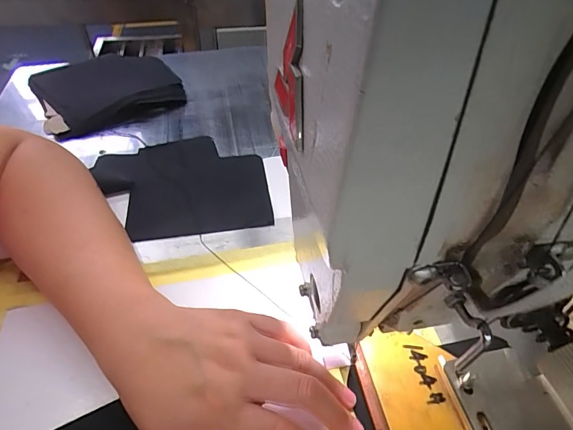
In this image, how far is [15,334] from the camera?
281 millimetres

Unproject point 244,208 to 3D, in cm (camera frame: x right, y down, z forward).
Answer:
(-4.0, -0.6, 36.8)

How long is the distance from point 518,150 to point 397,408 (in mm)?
200

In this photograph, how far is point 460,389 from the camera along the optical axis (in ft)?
0.781

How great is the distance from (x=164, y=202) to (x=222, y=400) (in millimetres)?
214

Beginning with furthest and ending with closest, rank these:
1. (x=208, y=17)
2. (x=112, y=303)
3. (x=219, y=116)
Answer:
1. (x=208, y=17)
2. (x=219, y=116)
3. (x=112, y=303)

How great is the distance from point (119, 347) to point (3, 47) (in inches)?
21.90

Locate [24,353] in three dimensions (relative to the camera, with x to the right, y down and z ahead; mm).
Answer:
(-184, 97, 272)

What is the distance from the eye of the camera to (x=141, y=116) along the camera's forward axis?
46.6 centimetres

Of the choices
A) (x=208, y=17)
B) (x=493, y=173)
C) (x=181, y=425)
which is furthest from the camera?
(x=208, y=17)

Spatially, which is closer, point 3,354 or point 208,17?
point 3,354

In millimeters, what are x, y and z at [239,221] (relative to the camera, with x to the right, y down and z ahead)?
(-43, 6, 354)

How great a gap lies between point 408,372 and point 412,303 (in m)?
0.129

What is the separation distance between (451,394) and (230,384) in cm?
13.6

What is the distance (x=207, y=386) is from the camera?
211 millimetres

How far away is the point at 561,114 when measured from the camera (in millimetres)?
88

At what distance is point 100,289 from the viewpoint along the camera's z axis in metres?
0.248

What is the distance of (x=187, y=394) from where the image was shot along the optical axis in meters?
0.210

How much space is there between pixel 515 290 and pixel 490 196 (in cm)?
4.6

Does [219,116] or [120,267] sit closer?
[120,267]

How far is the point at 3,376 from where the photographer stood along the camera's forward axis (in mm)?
261

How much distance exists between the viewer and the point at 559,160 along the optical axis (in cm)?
9.4

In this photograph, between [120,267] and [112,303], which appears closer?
[112,303]
